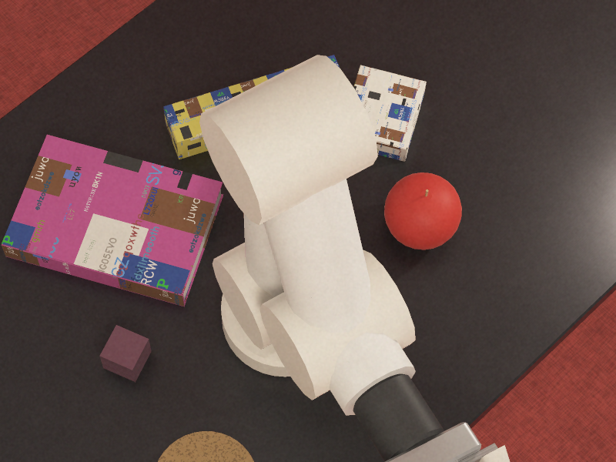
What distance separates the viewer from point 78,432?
1.402m

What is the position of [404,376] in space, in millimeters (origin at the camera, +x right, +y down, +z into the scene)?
(80, 121, 1243)

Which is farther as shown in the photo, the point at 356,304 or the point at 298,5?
the point at 298,5

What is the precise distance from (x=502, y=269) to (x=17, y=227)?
47.8 cm

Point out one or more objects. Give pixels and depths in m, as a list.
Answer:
- book [114,219]: 1.463 m

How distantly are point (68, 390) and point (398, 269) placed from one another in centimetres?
34.1

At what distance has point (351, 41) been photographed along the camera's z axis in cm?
158.8

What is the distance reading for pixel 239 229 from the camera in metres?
1.493

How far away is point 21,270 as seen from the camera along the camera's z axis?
1.470 m

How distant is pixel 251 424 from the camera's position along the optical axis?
4.622ft

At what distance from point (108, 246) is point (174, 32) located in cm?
26.8

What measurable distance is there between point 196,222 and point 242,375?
157mm

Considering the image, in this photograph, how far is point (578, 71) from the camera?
1.578 meters

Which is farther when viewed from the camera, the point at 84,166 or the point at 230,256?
the point at 84,166

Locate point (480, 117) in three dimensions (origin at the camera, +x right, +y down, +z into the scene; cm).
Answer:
(17.8, -11.8, 155.3)

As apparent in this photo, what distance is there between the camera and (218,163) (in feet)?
3.729

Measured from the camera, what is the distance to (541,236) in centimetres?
149.7

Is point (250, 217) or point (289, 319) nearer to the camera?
point (250, 217)
